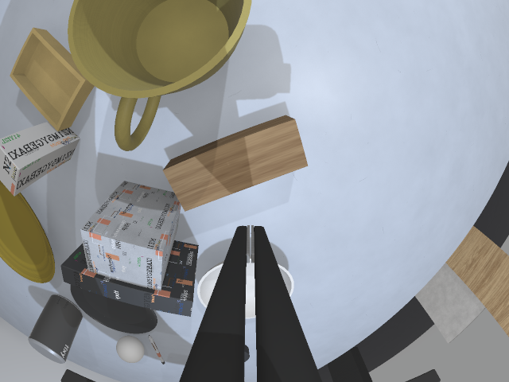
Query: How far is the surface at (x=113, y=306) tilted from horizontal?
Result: 0°.
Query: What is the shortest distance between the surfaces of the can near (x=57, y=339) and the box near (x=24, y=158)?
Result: 27.2 cm.
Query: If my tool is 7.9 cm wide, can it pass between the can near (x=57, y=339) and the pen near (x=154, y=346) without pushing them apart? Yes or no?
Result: Yes.
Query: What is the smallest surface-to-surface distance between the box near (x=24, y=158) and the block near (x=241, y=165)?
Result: 10.1 cm.
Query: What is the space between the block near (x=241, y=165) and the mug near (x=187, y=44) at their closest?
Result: 3.0 cm.
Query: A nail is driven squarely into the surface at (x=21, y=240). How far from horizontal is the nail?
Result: 90°.
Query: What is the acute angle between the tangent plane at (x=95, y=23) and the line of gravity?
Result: 2°.
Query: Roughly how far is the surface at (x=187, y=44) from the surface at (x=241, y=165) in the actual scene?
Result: 11.2 cm.
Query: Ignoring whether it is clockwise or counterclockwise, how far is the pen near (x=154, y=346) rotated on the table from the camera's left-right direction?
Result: 84°.
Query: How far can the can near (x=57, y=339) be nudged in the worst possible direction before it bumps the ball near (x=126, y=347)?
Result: 7.8 cm.
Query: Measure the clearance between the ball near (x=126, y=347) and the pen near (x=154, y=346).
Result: 1.6 cm.
